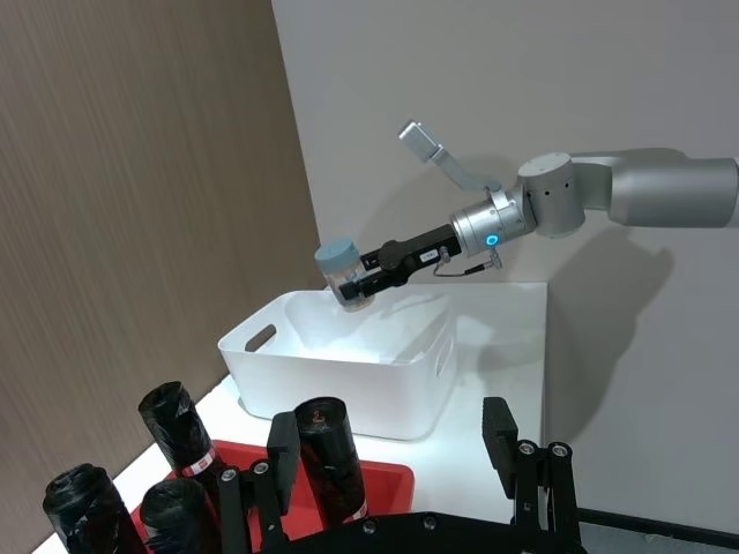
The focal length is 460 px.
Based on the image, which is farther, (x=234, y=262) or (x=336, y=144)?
(x=336, y=144)

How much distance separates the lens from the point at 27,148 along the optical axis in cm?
47.8

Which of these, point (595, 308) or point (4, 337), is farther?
point (595, 308)

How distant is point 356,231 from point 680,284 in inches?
25.83

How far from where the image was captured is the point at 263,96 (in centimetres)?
86.4

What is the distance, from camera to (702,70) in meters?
0.720

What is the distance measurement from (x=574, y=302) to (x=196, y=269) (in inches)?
28.93

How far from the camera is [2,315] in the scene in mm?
454

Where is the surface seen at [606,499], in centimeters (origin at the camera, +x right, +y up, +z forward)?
(57.1, -55.6, 109.6)

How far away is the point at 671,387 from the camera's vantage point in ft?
3.096

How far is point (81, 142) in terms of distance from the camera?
53.2 cm

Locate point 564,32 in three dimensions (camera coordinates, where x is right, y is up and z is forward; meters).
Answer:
(0.323, 0.399, 0.757)

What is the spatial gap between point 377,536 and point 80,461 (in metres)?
0.544

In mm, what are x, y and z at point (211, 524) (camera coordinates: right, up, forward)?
(-107, -169, 301)

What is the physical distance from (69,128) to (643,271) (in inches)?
37.70

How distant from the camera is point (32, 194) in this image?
1.584ft

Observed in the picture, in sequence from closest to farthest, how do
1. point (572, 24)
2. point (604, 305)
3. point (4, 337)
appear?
point (4, 337) < point (572, 24) < point (604, 305)

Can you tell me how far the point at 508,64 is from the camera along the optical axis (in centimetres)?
80.1

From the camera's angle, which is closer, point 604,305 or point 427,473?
point 427,473

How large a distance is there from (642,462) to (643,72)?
0.834 metres

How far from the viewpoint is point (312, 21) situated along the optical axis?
879 millimetres

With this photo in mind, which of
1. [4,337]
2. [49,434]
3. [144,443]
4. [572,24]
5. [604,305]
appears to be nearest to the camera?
[4,337]

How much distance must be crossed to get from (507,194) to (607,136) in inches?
16.57
